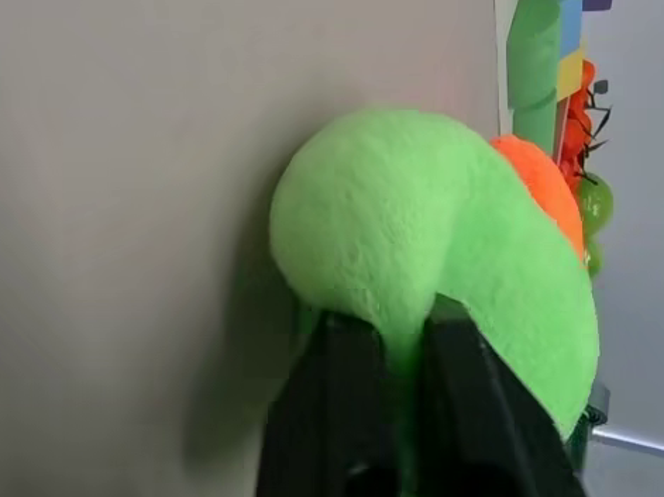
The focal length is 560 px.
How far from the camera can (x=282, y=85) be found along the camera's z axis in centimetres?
9.9

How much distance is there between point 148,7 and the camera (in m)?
0.07

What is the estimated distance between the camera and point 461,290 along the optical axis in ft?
0.31

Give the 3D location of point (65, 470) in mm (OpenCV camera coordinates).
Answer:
(-34, 28, 69)

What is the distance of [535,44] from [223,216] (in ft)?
0.93

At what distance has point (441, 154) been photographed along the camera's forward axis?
95 mm

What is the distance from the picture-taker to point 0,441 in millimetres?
63

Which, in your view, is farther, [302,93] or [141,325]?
[302,93]

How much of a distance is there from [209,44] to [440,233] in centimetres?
4.5

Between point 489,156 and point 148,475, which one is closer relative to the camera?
point 148,475

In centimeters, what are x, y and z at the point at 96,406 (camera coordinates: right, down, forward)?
(-3.1, 2.1, 7.1)

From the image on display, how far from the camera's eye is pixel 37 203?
64mm

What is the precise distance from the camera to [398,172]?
0.09 m

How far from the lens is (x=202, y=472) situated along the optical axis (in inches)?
3.51

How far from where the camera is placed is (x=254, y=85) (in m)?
0.09

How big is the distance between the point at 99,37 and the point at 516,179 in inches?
3.16

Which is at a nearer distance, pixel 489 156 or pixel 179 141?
pixel 179 141

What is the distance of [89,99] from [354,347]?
4.5 cm

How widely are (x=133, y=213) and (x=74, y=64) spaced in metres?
0.02

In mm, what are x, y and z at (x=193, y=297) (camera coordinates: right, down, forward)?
(-21, 7, 84)

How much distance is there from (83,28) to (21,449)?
5.1 centimetres
